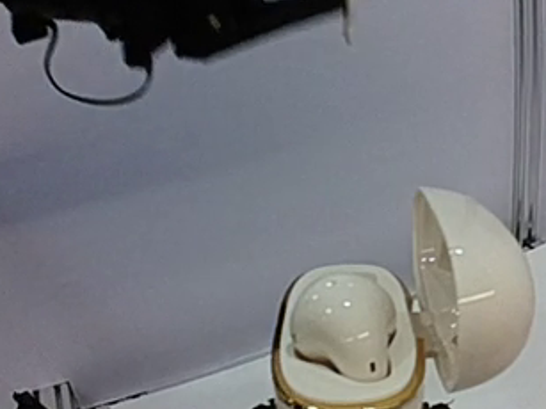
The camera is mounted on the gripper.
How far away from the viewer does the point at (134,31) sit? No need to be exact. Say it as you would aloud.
Two hundred seventy-five millimetres

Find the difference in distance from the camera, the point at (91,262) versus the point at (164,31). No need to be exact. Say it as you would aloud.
Four hundred eighteen millimetres

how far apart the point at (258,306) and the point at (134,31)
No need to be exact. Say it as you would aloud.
Five hundred eighty-two millimetres

